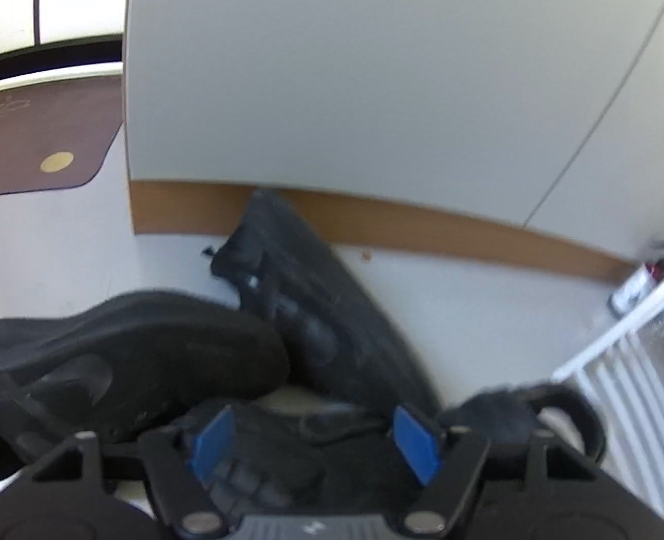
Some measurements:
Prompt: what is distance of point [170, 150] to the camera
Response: 34 cm.

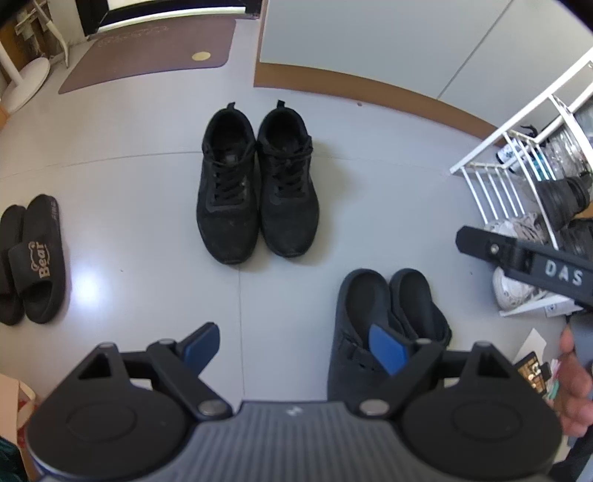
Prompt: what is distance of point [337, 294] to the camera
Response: 48 cm.

